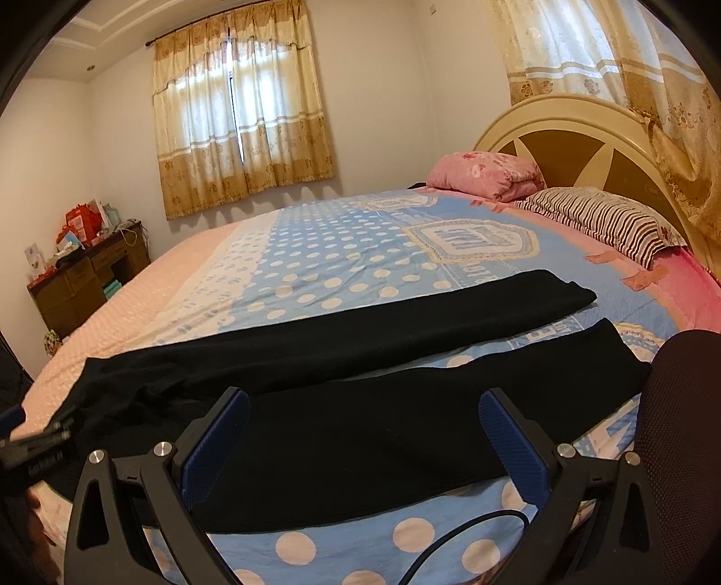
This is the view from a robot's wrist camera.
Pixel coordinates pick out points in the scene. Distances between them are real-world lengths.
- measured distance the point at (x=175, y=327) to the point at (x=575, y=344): 62.1 centimeters.
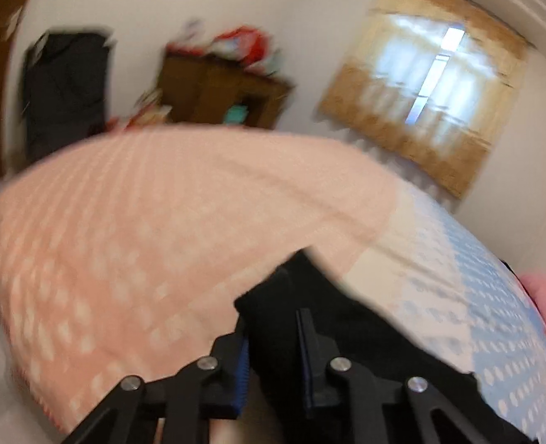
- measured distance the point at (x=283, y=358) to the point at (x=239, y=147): 39.3 centimeters.
